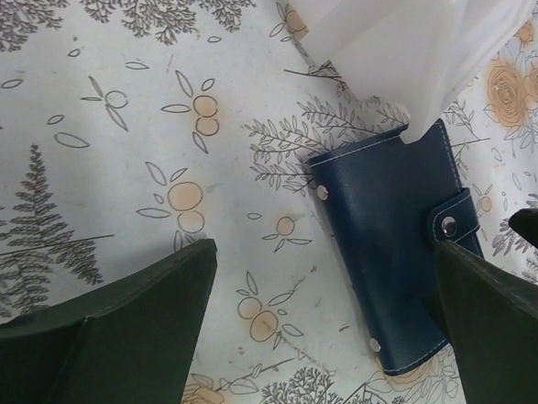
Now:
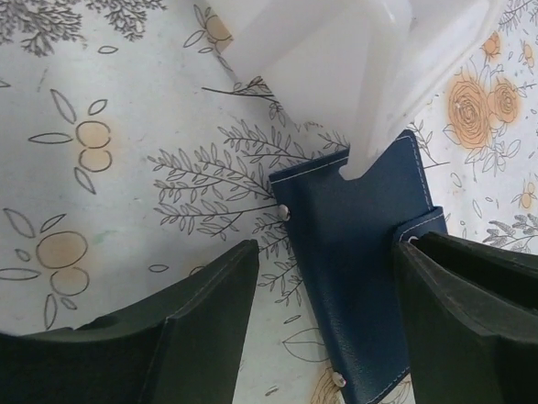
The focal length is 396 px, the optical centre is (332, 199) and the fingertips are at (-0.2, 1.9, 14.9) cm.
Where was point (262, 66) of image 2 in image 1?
[334, 50]
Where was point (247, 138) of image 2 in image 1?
[320, 112]
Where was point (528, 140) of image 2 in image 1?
out of view
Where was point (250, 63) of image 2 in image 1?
[325, 47]
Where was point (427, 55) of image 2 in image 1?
[472, 36]
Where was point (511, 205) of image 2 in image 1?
out of view
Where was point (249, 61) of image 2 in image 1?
[324, 45]
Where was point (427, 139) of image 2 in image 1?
[469, 117]
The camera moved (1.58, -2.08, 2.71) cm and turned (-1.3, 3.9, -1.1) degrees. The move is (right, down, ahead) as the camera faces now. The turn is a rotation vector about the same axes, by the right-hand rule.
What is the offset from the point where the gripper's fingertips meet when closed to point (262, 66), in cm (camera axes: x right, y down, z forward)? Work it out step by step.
In image 1: (334, 50)
Lens distortion: small
With the camera's turn undone = (334, 50) rotated by (1.3, -3.9, 1.1) degrees = (310, 39)
Disparity in x = 310 − 262 = 48 px
Pixels from centre = 310 − 332 = -22 px
Depth = (focal length × move right − pixels from centre × move ahead) / disparity = (396 × 1.58 − (-22) × 2.71) / 48 = (625.68 − (-59.62)) / 48 = 685.3 / 48 = 14.3 cm
Right of the camera = (x − centre x) × depth / focal length = (262 − 332) × 14.3 / 396 = -2.5 cm
Down from the camera = (y − centre y) × depth / focal length = (66 − 199) × 14.3 / 396 = -4.8 cm
Offset = (right, down, depth) − fingertips = (-2.5, -4.8, 14.3) − (-0.2, 1.9, 14.9) = (-2.3, -6.7, -0.6) cm
Would closing now pinch that exact spot? no
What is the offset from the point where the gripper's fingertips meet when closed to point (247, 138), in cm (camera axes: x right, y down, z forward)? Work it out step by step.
In image 1: (320, 112)
Lens distortion: small
With the camera's turn undone = (320, 112) rotated by (1.3, -3.9, 1.1) degrees = (295, 102)
Disparity in x = 295 − 247 = 48 px
Pixels from centre = 295 − 332 = -37 px
Depth = (focal length × move right − pixels from centre × move ahead) / disparity = (396 × 1.58 − (-37) × 2.71) / 48 = (625.68 − (-100.27)) / 48 = 725.95 / 48 = 15.1 cm
Right of the camera = (x − centre x) × depth / focal length = (247 − 332) × 15.1 / 396 = -3.2 cm
Down from the camera = (y − centre y) × depth / focal length = (138 − 199) × 15.1 / 396 = -2.3 cm
Offset = (right, down, depth) − fingertips = (-3.2, -2.3, 15.1) − (-0.2, 1.9, 14.9) = (-3.0, -4.2, 0.2) cm
Would closing now pinch that exact spot? no
